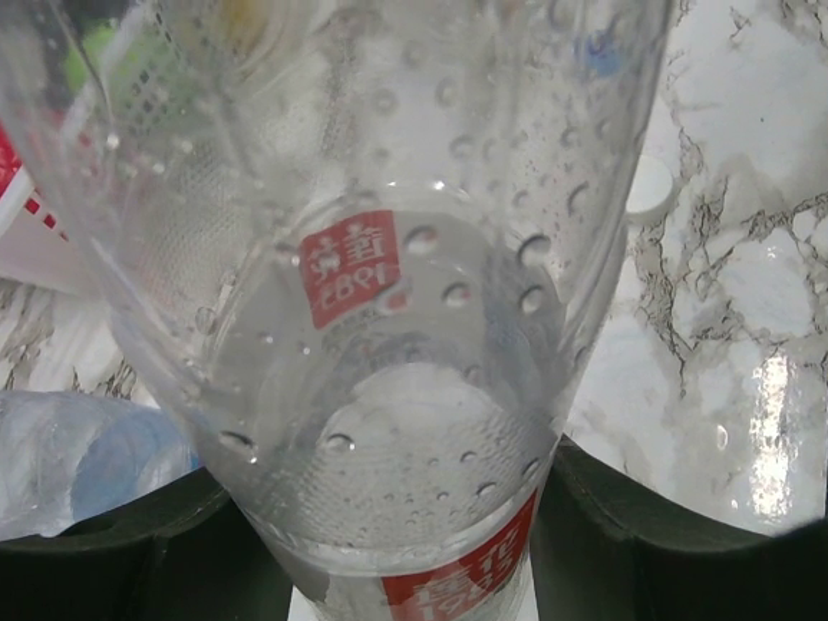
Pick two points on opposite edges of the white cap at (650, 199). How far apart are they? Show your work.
Physical size ≈ 3.5 cm
Edges: (643, 224), (661, 162)
Apparent size = sqrt((661 - 643)^2 + (224 - 162)^2) = 65 px
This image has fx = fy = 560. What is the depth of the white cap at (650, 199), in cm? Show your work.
Depth = focal length * physical size / apparent size = 560 * 3.5 / 65 = 30.2 cm
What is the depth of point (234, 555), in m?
0.090
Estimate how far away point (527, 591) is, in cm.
24.4
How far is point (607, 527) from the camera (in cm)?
7.5
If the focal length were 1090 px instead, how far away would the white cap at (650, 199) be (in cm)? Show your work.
Depth = focal length * physical size / apparent size = 1090 * 3.5 / 65 = 58.7 cm
